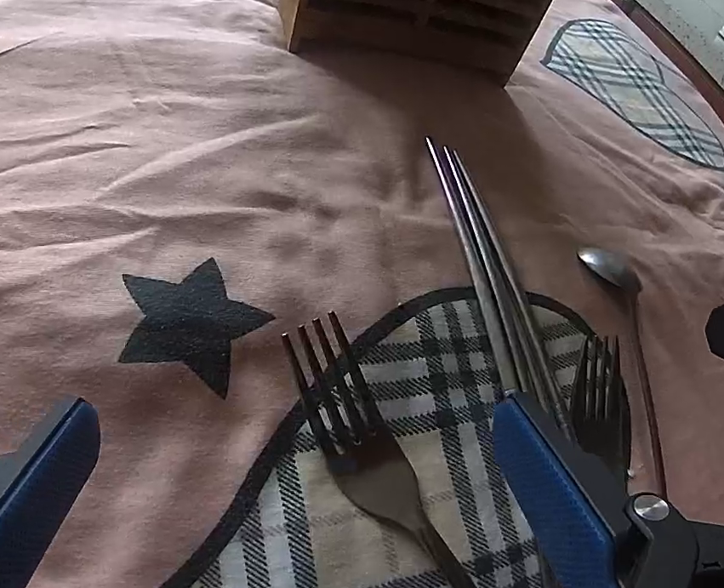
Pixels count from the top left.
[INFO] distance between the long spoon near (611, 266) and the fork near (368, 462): 14.6 cm
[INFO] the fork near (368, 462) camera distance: 15.0 cm
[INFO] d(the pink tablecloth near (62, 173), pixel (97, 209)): 2.3 cm
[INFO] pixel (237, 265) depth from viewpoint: 16.7 cm
